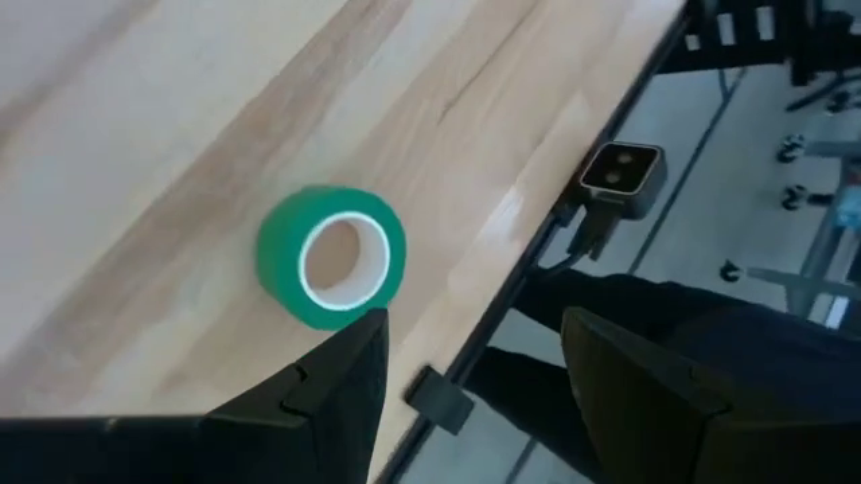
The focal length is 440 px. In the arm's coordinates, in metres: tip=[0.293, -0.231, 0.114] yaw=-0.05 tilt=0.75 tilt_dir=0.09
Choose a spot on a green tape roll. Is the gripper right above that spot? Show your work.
Green tape roll: pixel (327, 308)
Where the gripper would land: (311, 255)
Gap right in the image ≈ 0.004 m
Gap up in the image ≈ -0.023 m
Image right, in the arm's axes = (cos(yaw), sin(yaw)) = (cos(-0.05), sin(-0.05)) = (0.999, -0.050)
Image up, in the arm's axes = (-sin(yaw), cos(yaw)) = (0.050, 0.999)
Move = gap right × image right + gap up × image up = 0.004 × (0.999, -0.050) + (-0.023) × (0.050, 0.999) = (0.003, -0.023) m
Goal = tip + move = (0.293, -0.231) + (0.003, -0.023) = (0.296, -0.254) m
Length of the move = √(0.003² + (-0.023)²) = 0.023 m
Lined up (within 0.02 m)? 0.023 ≥ 0.02, so no
